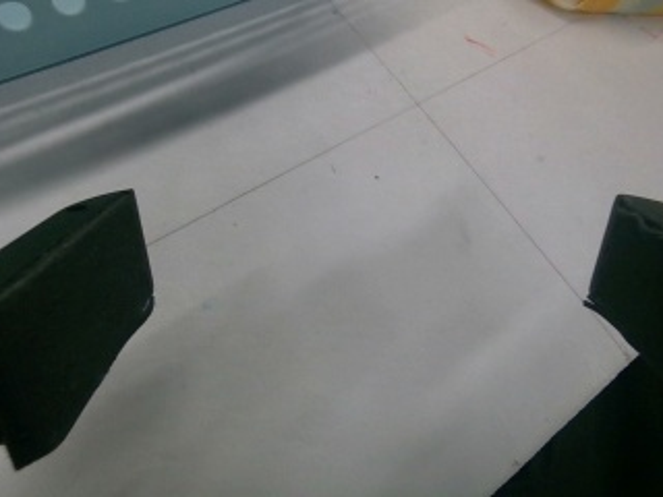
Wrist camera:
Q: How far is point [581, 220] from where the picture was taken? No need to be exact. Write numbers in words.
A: Fifteen centimetres.
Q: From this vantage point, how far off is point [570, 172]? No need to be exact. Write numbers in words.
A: Sixteen centimetres.
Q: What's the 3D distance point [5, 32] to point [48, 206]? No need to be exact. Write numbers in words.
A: Five centimetres.
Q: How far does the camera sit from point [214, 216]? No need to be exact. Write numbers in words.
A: Fourteen centimetres.
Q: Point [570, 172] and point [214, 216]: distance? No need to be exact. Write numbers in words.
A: Twelve centimetres.
